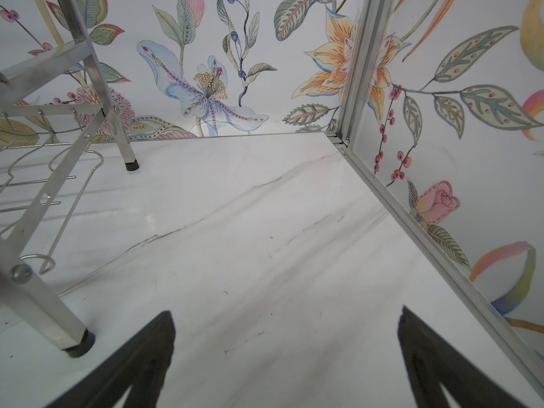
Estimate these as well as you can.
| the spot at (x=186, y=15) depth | 35.9 centimetres |
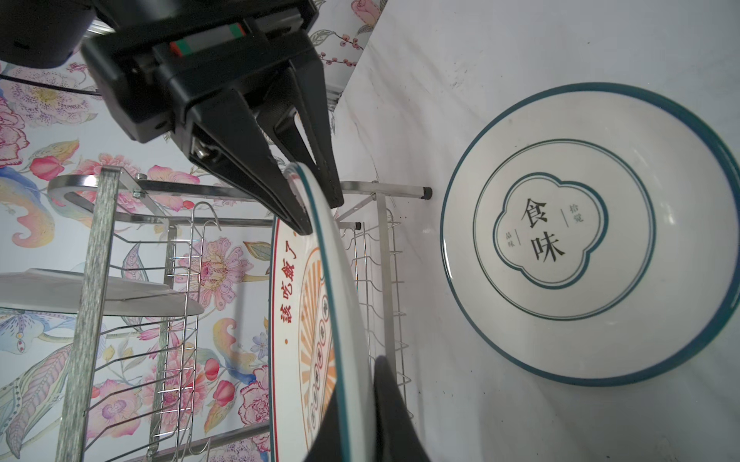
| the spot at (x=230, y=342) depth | 56.5 centimetres |
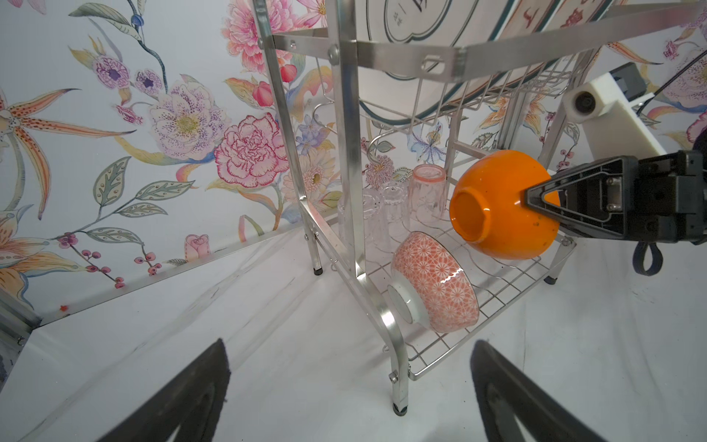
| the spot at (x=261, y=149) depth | 49.5 centimetres |
